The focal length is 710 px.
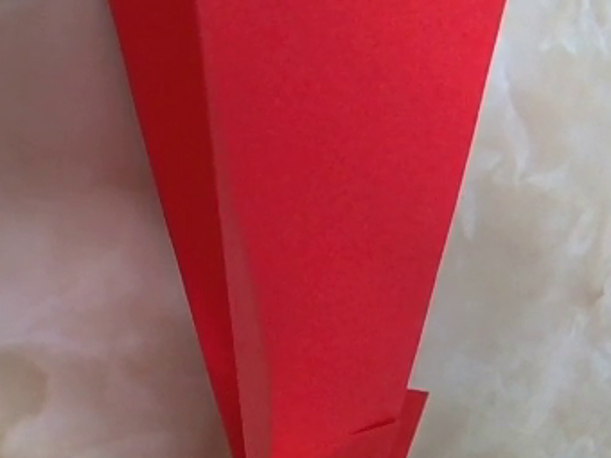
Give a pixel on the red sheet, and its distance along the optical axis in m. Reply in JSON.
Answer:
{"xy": [318, 133], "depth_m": 0.159}

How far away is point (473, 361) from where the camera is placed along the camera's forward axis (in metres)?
0.226

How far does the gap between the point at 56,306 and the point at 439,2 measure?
11.4cm

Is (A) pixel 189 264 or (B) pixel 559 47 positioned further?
(B) pixel 559 47

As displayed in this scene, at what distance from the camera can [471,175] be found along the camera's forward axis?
7.99 inches

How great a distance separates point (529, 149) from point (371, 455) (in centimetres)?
10.1

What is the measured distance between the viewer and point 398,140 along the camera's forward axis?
0.575 ft

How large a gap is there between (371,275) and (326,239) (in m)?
0.020

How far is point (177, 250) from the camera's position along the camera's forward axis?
0.148m

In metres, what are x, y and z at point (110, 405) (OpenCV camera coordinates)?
(-0.042, 0.038, 0.147)

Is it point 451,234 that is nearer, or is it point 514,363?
point 451,234

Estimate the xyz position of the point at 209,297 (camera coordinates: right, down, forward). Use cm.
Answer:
(-2.1, 1.5, 15.3)

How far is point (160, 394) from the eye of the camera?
0.508 feet

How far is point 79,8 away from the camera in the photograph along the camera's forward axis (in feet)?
0.406

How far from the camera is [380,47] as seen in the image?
16.5 centimetres

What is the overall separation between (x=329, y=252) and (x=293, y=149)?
0.027m

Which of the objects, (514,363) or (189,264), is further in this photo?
(514,363)

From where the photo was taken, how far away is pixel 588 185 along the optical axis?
0.793ft
